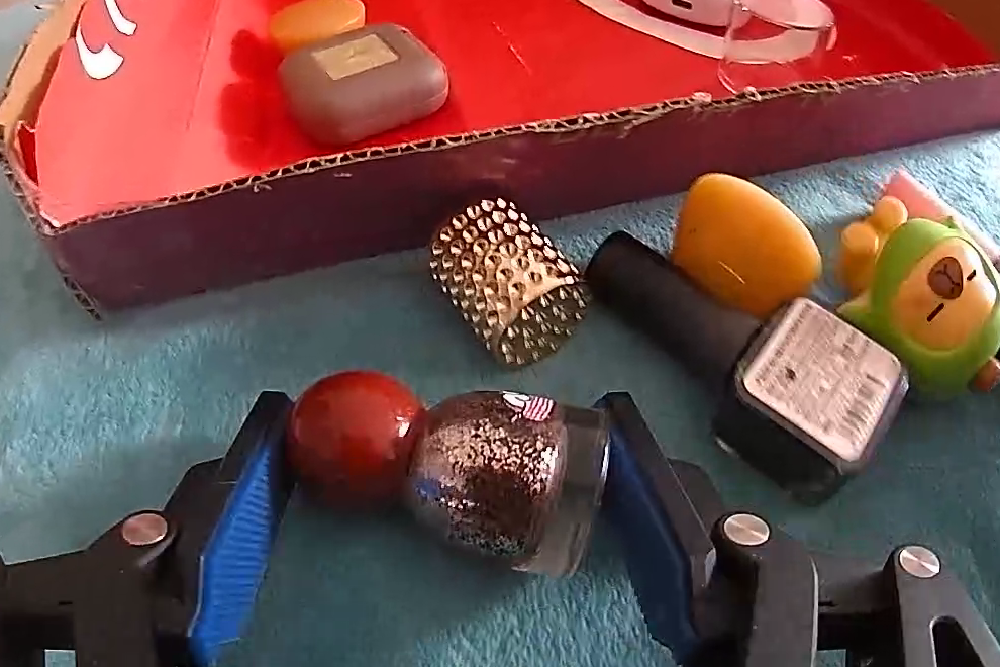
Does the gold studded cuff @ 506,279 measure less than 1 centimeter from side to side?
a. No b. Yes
a
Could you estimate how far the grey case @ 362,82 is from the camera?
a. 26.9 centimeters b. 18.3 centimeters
b
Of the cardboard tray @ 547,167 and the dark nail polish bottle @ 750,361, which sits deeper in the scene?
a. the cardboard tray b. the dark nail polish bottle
a
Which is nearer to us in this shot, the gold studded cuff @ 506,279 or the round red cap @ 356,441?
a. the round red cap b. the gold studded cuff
a
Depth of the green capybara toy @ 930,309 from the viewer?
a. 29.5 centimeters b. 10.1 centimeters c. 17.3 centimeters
b
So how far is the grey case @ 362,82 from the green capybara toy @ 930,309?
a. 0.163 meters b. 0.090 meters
a
